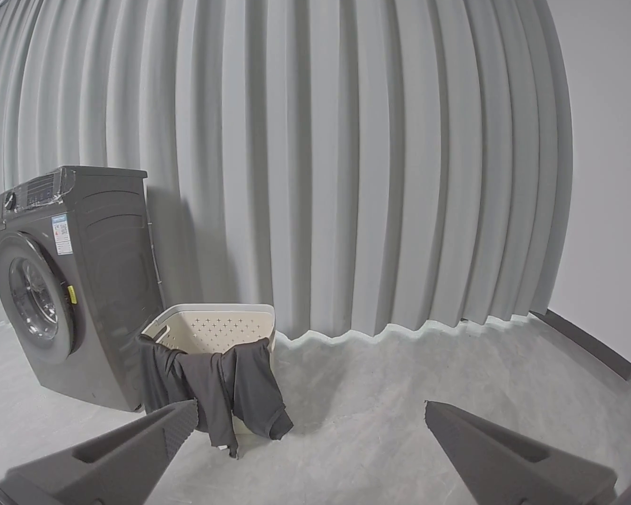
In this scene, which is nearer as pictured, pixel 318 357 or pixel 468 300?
pixel 318 357

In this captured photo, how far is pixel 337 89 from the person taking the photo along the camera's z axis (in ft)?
3.11

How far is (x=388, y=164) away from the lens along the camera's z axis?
1.02 metres

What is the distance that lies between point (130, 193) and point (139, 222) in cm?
11.8

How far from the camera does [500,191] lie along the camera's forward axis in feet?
3.57

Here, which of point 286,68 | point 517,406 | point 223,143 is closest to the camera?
point 517,406

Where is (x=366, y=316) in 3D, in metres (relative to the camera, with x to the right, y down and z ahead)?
(0.256, 0.318, 1.195)

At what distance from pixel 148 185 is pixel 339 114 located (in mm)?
877

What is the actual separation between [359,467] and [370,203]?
39.37 inches

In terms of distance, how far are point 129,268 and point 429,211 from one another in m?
1.27

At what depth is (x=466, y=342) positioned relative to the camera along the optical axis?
1.13 metres

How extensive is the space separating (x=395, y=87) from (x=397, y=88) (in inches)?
0.87

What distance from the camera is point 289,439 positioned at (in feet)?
2.06

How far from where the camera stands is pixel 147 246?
87.0 centimetres

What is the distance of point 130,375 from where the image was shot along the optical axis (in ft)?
2.20

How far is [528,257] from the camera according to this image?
1.19m

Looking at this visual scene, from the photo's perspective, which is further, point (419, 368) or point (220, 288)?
point (220, 288)

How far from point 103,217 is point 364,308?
3.764 feet

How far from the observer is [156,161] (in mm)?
959

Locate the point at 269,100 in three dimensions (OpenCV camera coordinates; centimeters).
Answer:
(-19.5, -67.2, 98.7)

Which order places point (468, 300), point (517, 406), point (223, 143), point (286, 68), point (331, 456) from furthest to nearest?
point (468, 300) → point (223, 143) → point (286, 68) → point (517, 406) → point (331, 456)

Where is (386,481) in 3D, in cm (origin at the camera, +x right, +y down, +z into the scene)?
(20.1, 60.8, 48.2)

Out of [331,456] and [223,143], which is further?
[223,143]
